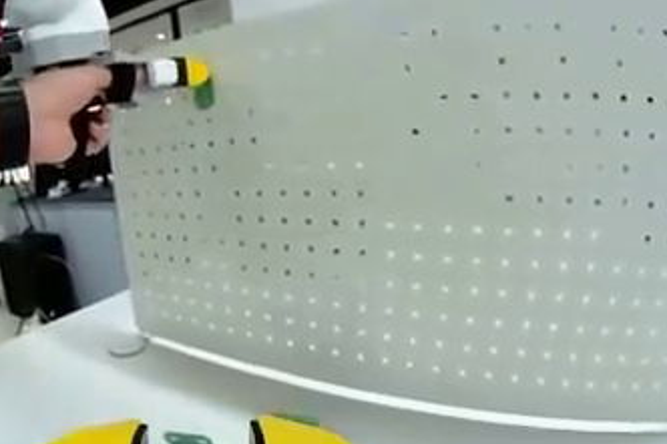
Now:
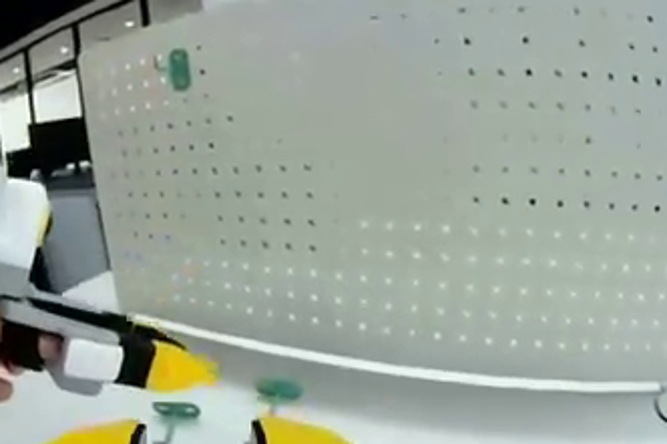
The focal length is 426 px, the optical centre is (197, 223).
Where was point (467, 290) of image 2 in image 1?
[495, 325]
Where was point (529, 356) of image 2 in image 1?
[555, 395]
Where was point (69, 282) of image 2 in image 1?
[91, 298]
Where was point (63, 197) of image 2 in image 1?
[88, 211]
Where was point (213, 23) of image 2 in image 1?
[241, 36]
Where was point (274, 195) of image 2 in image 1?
[297, 221]
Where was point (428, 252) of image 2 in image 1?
[458, 285]
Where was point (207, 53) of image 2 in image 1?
[233, 68]
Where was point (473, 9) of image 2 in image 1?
[507, 26]
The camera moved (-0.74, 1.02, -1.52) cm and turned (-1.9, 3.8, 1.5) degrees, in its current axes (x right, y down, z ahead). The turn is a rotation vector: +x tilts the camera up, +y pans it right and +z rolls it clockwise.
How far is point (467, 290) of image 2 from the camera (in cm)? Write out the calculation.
Same point in image 1: (495, 325)
Lens distortion: too large to triangulate
Estimated depth ≈ 31.6 cm
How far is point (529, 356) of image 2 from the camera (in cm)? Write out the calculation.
Same point in image 1: (555, 395)
Lens distortion: too large to triangulate
Estimated depth ≈ 28.8 cm
